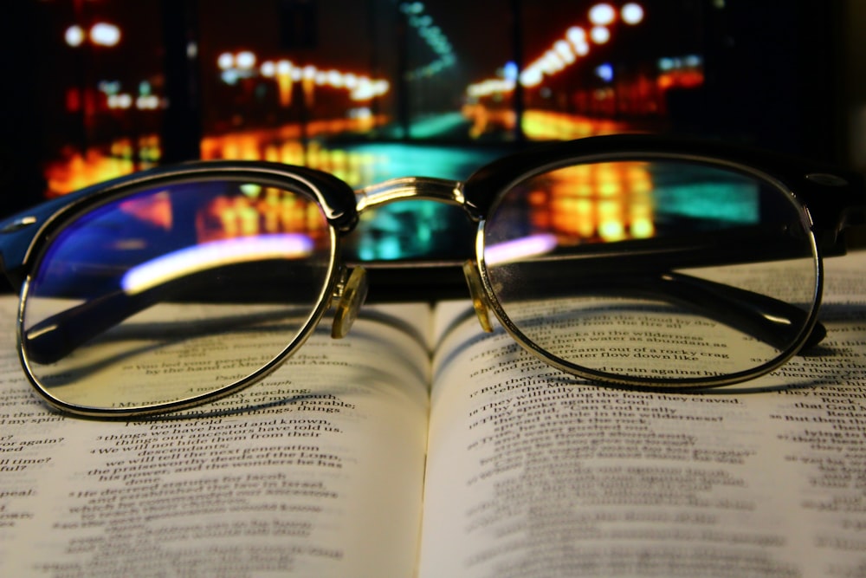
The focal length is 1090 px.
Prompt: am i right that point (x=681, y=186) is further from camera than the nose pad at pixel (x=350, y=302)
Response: Yes.

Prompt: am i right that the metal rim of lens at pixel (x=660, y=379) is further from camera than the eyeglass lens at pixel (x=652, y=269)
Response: No.

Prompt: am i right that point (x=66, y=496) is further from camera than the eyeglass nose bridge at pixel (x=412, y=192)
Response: No.

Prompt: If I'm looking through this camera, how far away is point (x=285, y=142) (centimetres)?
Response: About 20.9 centimetres.

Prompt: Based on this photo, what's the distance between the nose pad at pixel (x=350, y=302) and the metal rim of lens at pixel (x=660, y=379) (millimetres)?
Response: About 46 millimetres.

